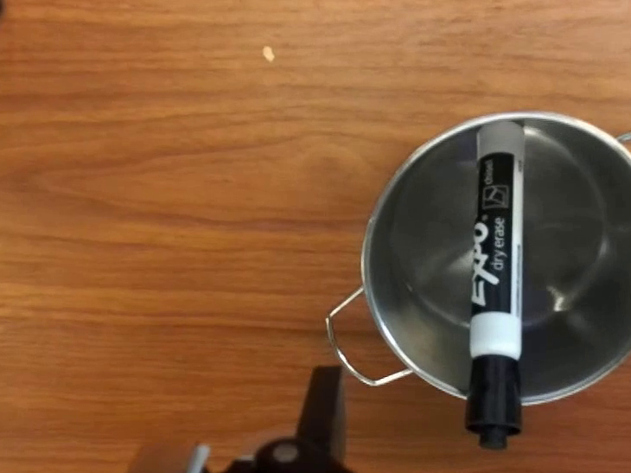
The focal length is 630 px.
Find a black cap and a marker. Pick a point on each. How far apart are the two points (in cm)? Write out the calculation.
Black cap: pixel (495, 393), depth ≈ 19.1 cm
Marker: pixel (498, 234), depth ≈ 20.9 cm
Gap in the image plane ≈ 5.0 cm
Depth gap = 20.9 − 19.1 = 1.8 cm
Total distance = √(gap in the image plane² + depth gap²) = √(5.0² + 1.8²) = 5.3 cm
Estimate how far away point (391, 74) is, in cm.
24.9
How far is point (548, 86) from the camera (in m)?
0.246
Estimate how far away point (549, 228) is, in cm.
25.4
